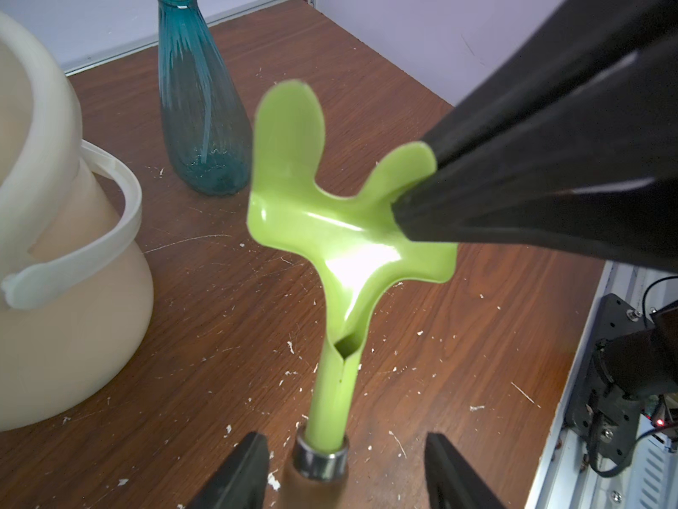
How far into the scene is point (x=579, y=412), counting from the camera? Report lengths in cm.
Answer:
That's 29.3 centimetres.
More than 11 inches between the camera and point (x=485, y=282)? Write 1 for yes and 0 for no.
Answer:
1
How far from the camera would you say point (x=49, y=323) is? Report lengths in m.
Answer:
Close to 0.151 metres.
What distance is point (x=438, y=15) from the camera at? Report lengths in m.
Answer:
0.517 metres, roughly.
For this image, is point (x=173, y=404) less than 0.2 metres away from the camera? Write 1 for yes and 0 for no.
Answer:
0
